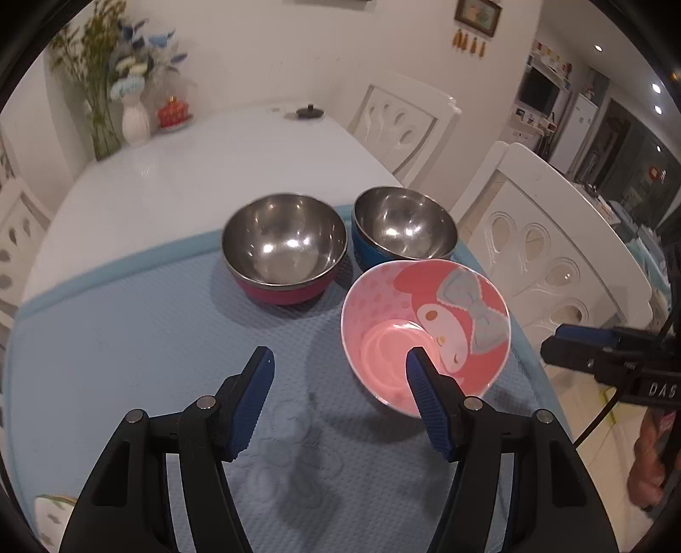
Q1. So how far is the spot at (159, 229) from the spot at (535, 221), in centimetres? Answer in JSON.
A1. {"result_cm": 55.8}

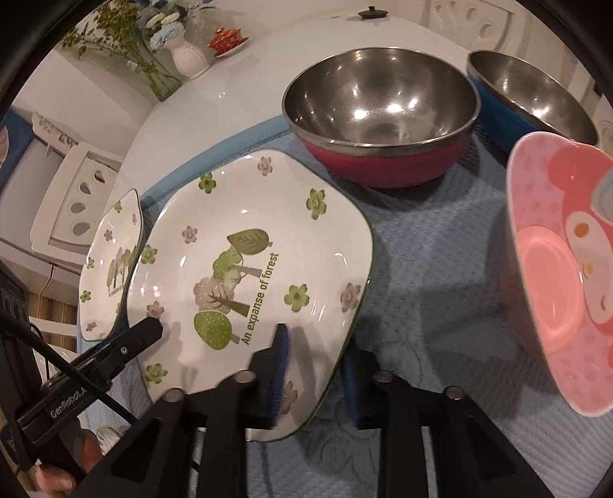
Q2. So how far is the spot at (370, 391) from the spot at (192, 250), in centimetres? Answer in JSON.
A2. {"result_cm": 17.1}

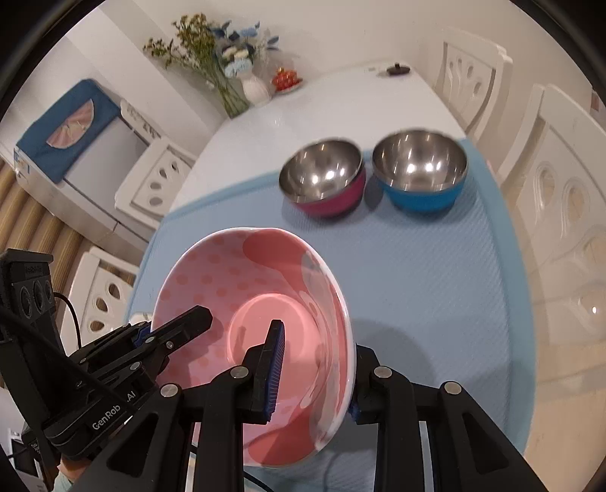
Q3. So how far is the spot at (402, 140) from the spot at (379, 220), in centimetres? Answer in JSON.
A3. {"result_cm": 11.4}

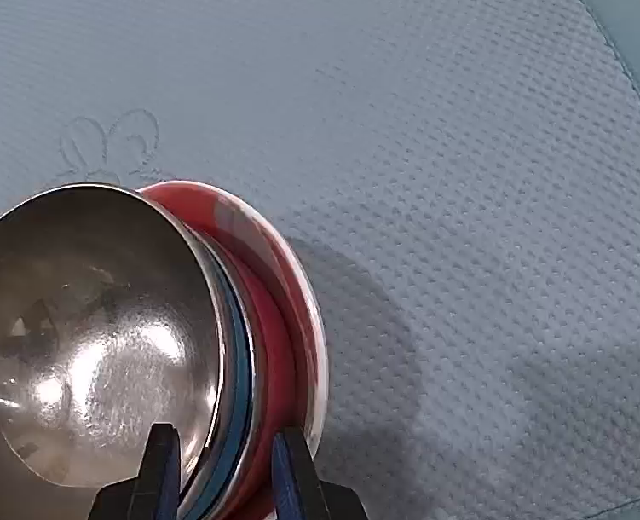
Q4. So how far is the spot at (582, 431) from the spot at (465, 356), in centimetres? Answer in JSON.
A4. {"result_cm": 5.7}

